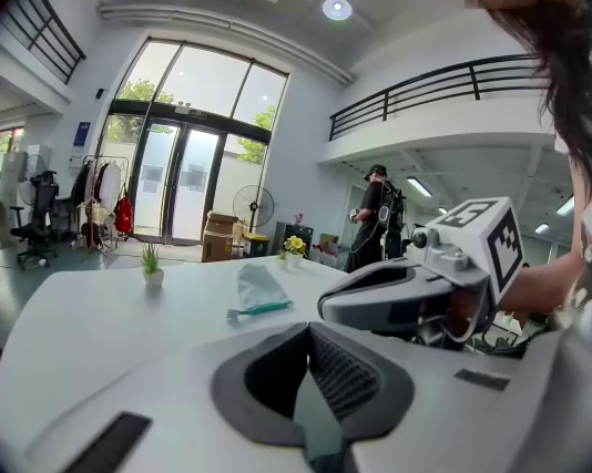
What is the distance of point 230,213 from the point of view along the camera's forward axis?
332.8 centimetres

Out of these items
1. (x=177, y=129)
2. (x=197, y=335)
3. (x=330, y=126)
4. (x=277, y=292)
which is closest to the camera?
(x=197, y=335)

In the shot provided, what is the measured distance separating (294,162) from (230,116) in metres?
1.644

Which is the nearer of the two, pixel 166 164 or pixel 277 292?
pixel 277 292

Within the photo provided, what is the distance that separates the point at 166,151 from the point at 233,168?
136.7 centimetres

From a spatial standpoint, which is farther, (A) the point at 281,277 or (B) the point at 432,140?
(B) the point at 432,140

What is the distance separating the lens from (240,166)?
3.242 metres

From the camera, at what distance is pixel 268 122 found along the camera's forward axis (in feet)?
10.597

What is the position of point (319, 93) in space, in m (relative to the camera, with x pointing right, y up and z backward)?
(0.527, 3.444, -3.269)

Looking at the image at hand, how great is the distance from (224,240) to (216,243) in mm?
131

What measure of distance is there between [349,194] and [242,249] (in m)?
3.031

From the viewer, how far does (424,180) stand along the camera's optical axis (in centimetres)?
316.6

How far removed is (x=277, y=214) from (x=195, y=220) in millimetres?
1678

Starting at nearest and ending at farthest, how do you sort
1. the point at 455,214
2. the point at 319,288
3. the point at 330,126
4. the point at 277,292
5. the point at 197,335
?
the point at 455,214 < the point at 197,335 < the point at 277,292 < the point at 319,288 < the point at 330,126

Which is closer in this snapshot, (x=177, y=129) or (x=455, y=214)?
(x=455, y=214)

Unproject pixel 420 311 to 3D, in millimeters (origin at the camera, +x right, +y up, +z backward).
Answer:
(91, -55, -97)

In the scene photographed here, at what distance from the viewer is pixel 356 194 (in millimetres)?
4344

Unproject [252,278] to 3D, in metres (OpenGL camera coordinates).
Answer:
(-0.137, -0.130, -0.502)

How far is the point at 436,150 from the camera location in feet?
6.693

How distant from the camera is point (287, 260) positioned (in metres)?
0.812

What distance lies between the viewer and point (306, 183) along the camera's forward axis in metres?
3.626

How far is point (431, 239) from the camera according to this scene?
0.133 metres

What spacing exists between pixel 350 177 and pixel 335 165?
1.866 feet
